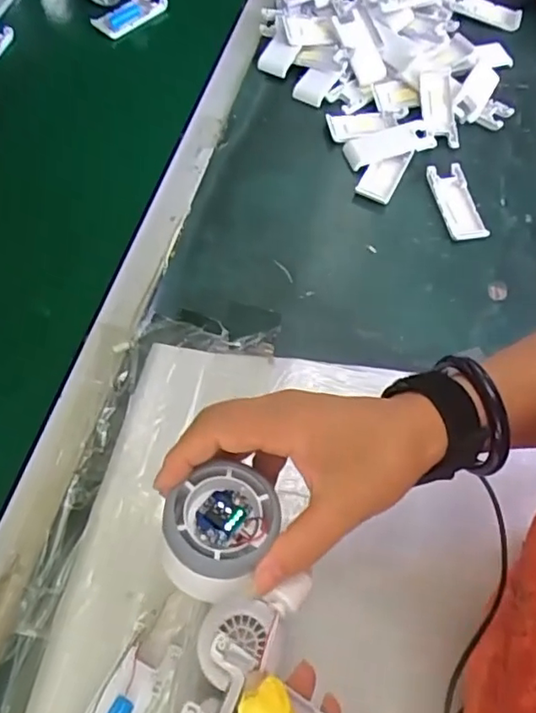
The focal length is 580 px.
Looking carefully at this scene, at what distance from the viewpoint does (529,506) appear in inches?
19.49

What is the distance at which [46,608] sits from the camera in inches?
17.43

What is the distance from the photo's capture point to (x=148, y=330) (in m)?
0.551

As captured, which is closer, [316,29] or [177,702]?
[177,702]

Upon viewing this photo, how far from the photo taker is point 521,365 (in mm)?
341

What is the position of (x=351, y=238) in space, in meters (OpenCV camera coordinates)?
(0.091, -0.128, 0.619)

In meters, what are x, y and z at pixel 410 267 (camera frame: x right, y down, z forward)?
(0.152, -0.095, 0.610)

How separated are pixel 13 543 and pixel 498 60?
796mm

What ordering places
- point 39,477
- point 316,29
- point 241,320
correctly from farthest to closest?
1. point 316,29
2. point 241,320
3. point 39,477

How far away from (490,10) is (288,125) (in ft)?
1.207

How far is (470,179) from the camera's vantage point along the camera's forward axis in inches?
25.80

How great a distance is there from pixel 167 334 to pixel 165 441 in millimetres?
109

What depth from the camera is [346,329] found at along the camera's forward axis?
573 millimetres

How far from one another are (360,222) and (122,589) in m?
0.428

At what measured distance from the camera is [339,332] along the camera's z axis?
22.46 inches

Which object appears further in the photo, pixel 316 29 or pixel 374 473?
pixel 316 29

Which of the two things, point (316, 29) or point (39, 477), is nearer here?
point (39, 477)

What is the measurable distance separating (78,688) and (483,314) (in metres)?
0.484

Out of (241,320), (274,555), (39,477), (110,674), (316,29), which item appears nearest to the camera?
(274,555)

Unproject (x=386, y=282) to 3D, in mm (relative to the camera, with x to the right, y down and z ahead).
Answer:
(124, -78, 602)

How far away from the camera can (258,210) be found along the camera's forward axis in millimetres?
627

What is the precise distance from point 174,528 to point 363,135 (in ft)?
1.793

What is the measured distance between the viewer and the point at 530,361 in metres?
0.342
